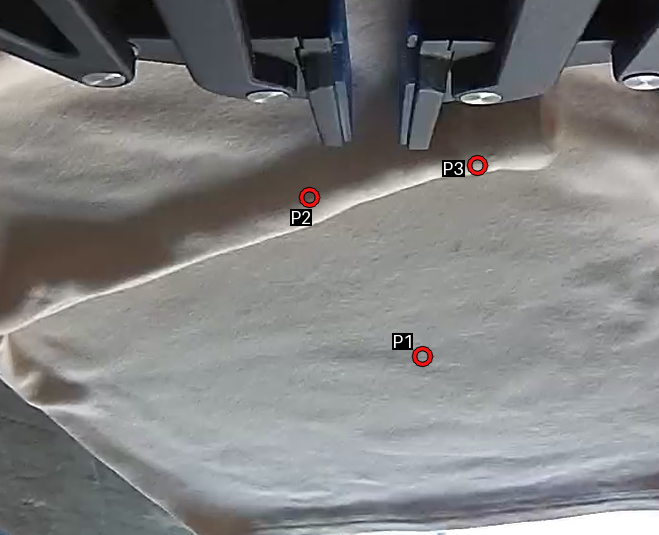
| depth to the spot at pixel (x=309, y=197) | 19.1 centimetres. |
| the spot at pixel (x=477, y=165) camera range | 16.5 centimetres. |
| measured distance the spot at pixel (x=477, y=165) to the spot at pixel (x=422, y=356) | 9.9 centimetres. |
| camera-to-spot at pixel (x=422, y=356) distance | 24.9 centimetres. |
